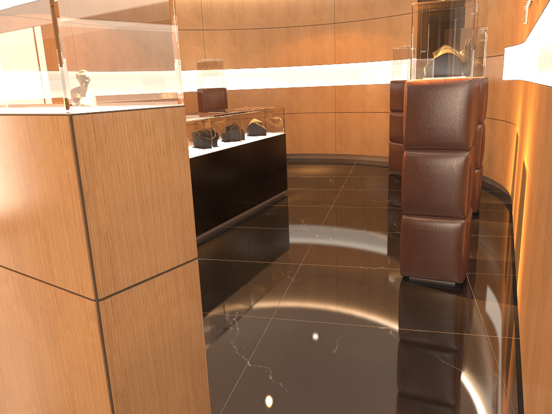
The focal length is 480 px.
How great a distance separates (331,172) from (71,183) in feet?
23.5

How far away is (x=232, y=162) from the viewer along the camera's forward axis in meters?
5.37

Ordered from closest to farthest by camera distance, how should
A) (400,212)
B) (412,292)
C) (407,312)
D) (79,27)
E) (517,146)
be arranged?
(79,27) → (407,312) → (412,292) → (517,146) → (400,212)

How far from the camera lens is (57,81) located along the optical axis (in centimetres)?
122

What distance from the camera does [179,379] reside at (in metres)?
1.64

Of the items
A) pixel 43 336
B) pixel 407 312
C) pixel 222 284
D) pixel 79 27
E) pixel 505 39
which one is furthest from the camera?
pixel 505 39

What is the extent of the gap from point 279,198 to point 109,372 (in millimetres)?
5195

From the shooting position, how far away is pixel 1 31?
1.32 m

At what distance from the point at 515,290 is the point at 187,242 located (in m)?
2.78

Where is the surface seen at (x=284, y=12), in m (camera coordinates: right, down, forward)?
(0.17, -3.79, 9.31)

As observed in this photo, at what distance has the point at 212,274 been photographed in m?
3.97

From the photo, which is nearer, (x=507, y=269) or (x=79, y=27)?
(x=79, y=27)

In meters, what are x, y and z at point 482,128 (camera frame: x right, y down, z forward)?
(2.20, -0.84, 5.11)

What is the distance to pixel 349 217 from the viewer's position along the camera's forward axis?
5482 millimetres

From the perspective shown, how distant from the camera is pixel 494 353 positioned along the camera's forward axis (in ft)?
8.75

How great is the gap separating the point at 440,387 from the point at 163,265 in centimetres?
163

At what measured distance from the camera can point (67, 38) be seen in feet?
3.89

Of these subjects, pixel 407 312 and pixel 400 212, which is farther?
pixel 400 212

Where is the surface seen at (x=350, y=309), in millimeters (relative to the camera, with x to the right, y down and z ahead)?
(510, 698, 3265)

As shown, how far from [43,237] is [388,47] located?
26.9ft

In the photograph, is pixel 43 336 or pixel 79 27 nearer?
pixel 79 27

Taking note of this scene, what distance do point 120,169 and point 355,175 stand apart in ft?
22.4

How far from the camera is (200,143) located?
478 cm
